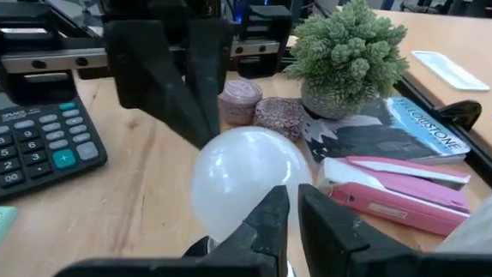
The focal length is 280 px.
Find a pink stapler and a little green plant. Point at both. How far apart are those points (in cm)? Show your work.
Pink stapler: at (402, 191), depth ≈ 28.1 cm
Little green plant: at (351, 67), depth ≈ 30.4 cm
Gap across the image ≈ 14.0 cm
Depth gap = 30.4 - 28.1 = 2.3 cm
Distance = √(gap across the image² + depth gap²) = √(14.0² + 2.3²) = 14.2 cm
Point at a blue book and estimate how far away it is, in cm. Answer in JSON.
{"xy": [394, 132], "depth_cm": 39.2}
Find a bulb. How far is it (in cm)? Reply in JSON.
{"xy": [251, 161], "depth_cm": 12.1}
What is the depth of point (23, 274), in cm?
21.2
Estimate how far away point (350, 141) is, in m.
0.367
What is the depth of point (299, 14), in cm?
321.0
